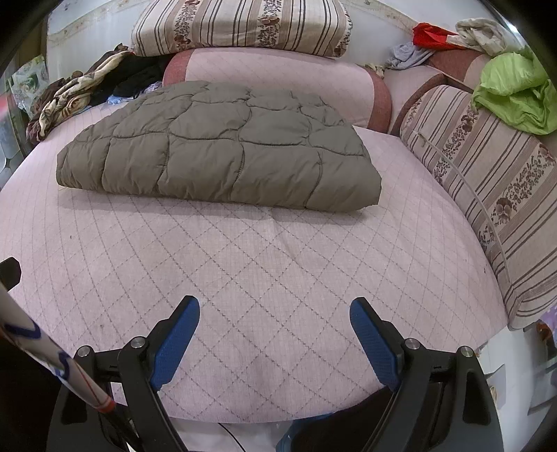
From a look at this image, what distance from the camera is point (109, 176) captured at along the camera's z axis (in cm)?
21.6

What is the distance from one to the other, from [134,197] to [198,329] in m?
0.225

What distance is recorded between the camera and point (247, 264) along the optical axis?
9.16 inches

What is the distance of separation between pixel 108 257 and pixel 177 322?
19.7cm

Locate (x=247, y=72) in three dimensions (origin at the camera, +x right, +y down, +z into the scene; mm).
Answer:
(-85, -509, 497)

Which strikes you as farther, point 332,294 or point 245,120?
point 245,120

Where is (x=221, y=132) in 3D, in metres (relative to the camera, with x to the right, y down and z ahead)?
(-0.070, -0.140, 0.246)

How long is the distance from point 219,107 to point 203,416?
38.2cm

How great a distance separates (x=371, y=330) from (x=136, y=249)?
0.250 m

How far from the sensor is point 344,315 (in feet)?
0.694

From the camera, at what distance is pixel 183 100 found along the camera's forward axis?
0.269 metres

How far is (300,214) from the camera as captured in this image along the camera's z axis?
29.8 cm

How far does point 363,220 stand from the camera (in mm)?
310

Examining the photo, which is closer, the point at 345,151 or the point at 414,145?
the point at 345,151

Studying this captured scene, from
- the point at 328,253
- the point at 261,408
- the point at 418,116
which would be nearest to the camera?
the point at 261,408

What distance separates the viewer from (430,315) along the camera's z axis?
0.721 ft

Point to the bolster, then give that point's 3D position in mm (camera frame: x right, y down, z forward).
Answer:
(278, 76), at (11, -500, 513)

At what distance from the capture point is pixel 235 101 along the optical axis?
0.292 meters
